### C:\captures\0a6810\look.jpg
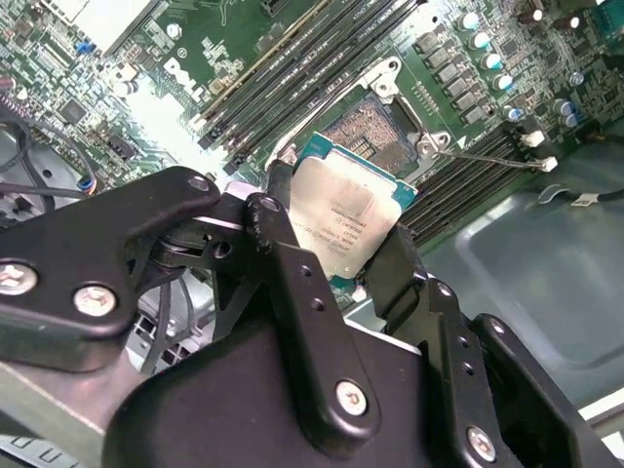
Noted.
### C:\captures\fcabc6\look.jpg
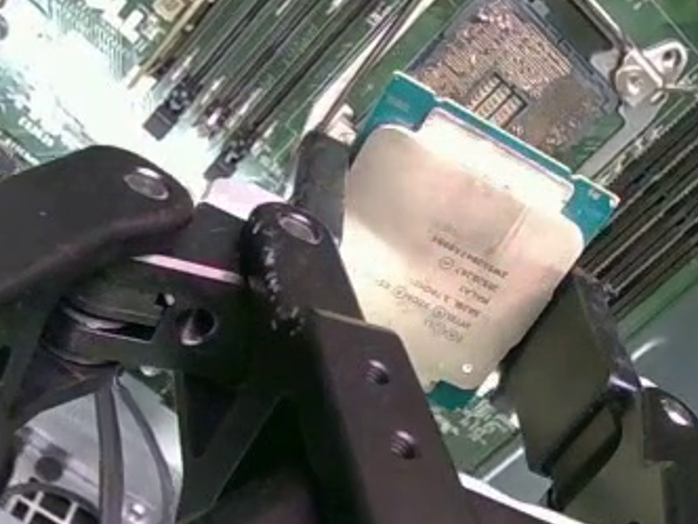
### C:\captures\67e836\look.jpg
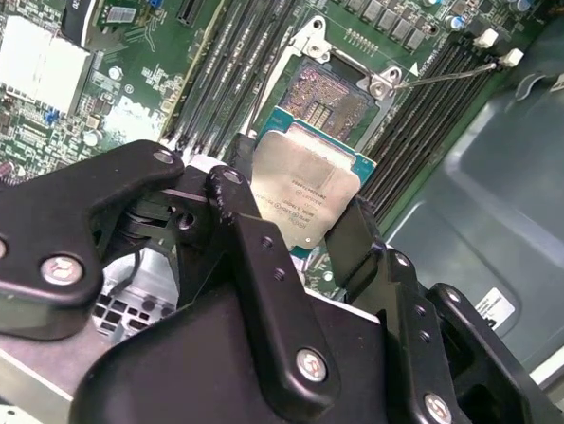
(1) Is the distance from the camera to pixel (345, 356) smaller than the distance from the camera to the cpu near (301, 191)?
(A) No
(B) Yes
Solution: (B)
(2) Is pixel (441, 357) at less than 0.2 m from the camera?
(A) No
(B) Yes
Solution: (B)
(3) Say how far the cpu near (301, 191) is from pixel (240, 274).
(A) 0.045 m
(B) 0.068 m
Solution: (B)
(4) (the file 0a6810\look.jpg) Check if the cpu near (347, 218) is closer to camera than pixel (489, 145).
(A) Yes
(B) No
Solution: (A)
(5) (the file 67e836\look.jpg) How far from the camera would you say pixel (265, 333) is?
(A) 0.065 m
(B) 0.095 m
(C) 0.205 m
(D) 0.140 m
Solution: (A)
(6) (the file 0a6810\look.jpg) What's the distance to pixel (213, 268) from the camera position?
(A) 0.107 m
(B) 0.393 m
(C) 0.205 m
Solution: (A)
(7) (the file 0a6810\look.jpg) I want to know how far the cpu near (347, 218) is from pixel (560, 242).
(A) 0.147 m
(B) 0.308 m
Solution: (A)
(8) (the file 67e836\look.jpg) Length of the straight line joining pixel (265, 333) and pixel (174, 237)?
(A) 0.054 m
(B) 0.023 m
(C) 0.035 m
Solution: (A)
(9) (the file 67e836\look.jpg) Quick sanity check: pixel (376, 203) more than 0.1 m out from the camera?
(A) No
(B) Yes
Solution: (B)
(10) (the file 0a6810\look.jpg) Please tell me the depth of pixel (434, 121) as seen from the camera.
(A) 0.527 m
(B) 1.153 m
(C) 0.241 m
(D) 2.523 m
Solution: (C)
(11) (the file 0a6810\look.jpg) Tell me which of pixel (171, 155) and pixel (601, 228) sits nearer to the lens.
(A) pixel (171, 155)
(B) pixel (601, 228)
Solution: (B)
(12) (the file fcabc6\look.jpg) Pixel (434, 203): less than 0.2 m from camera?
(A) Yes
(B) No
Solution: (A)
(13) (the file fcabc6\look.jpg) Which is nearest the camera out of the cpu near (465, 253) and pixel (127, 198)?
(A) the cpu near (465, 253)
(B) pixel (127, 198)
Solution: (B)
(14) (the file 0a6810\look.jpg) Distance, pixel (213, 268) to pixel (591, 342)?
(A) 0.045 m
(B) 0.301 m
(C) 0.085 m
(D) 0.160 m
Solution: (D)
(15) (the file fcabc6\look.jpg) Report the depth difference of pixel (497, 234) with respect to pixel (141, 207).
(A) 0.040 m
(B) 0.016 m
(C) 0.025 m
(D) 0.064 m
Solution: (A)
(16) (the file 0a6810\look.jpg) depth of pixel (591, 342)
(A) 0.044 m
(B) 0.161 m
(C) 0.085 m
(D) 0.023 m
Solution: (B)
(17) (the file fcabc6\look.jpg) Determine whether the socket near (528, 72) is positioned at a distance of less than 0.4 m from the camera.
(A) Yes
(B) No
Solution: (A)
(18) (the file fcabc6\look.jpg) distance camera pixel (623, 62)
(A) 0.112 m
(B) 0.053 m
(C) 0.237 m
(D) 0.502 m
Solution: (C)
